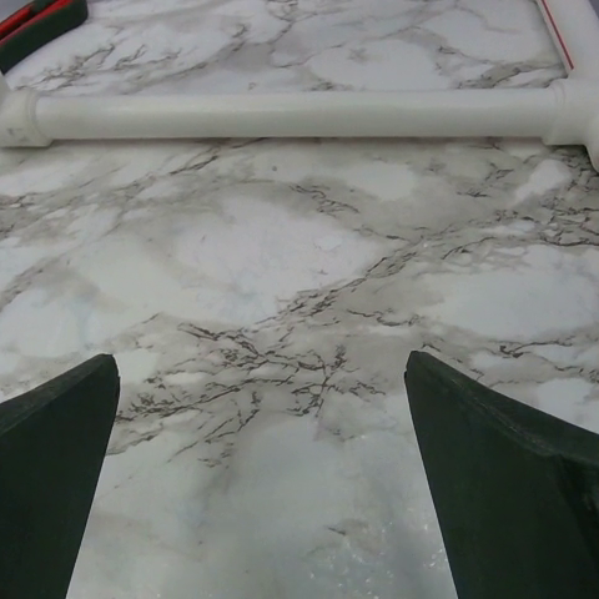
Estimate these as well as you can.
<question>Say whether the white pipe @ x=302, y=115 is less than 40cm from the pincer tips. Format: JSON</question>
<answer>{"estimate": true}</answer>
